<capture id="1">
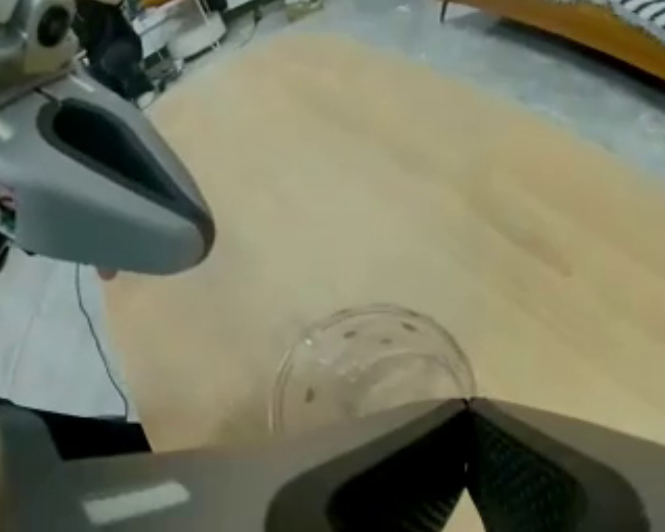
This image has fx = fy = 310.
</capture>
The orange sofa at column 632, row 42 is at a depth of 576 mm.
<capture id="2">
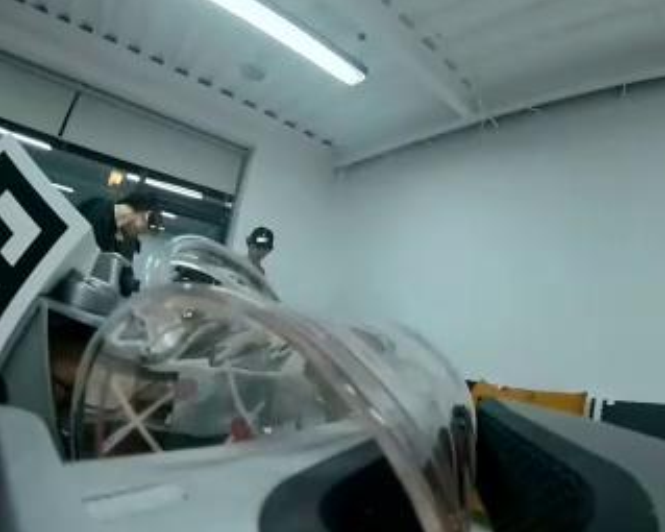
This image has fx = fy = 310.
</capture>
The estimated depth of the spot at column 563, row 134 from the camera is 1626 mm.
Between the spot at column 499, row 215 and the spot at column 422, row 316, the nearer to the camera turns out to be the spot at column 499, row 215.
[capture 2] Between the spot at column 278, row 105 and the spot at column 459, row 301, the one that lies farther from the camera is the spot at column 278, row 105.
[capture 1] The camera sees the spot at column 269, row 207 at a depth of 326 mm.
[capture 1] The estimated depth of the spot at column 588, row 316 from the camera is 170 mm.
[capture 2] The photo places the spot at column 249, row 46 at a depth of 2265 mm.
